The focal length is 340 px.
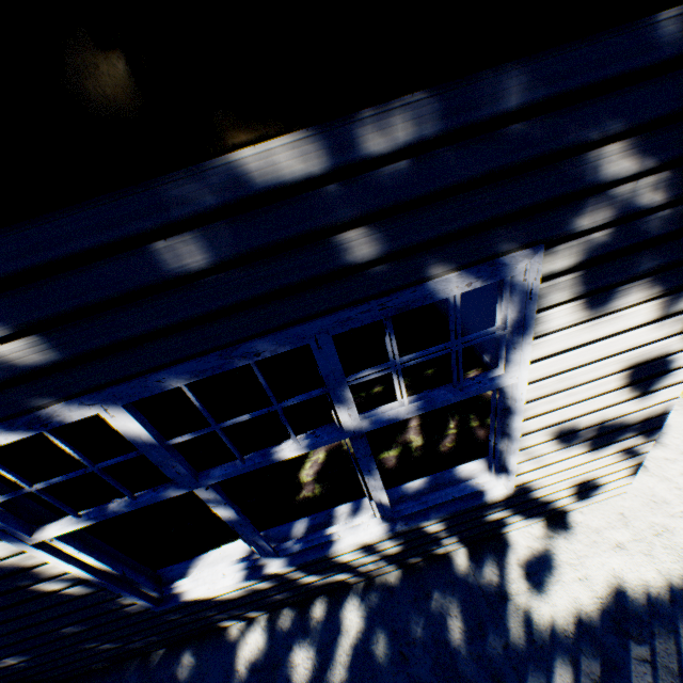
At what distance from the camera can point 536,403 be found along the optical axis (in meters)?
2.04

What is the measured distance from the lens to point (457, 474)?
283 cm

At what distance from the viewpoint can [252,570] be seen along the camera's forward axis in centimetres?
263

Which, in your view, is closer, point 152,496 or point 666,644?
point 152,496

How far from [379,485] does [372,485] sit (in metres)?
0.05

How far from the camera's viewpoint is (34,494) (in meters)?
4.96

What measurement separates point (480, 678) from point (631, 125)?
346cm

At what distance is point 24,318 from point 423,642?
11.1 ft

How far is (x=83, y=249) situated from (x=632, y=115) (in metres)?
1.86

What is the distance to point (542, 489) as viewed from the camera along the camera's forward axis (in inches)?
108

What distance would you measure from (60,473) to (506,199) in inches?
265

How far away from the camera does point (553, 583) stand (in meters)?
2.79

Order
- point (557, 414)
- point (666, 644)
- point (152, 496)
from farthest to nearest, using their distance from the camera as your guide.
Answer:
1. point (666, 644)
2. point (557, 414)
3. point (152, 496)

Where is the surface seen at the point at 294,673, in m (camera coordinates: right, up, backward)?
(-0.38, -2.69, -2.76)

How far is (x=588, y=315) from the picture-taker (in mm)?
1685

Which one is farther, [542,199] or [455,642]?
[455,642]

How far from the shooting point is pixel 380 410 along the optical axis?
4.56m

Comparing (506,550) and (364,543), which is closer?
(364,543)

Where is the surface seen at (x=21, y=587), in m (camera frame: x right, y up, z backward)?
(-1.96, -1.51, -2.09)

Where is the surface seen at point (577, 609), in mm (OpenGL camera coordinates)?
(1822, -2069, -2633)

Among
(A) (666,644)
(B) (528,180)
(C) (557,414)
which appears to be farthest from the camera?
(A) (666,644)

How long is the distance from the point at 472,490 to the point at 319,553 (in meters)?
1.26

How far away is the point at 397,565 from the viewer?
10.1 feet
